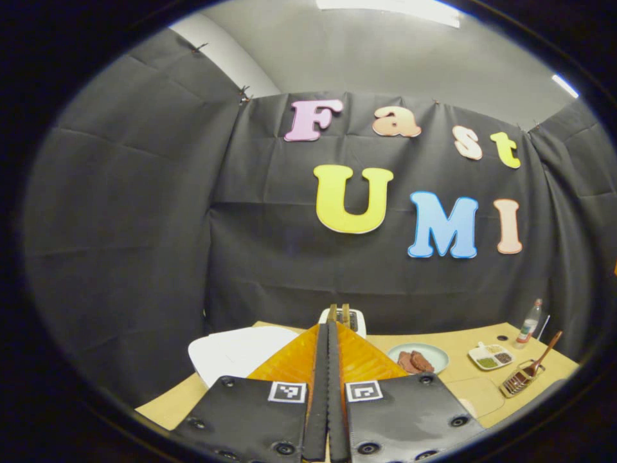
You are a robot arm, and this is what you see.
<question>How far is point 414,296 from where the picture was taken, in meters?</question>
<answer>The depth is 0.750 meters.</answer>
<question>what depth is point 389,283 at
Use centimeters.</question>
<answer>Looks like 78.7 centimeters.</answer>
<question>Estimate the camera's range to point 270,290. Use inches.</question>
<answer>Its depth is about 36.0 inches.</answer>
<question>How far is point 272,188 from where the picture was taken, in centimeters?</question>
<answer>I'd estimate 96.9 centimeters.</answer>
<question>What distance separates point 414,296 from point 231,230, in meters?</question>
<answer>roughly 0.935 meters</answer>
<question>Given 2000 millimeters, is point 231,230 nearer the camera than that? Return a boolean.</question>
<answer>True</answer>
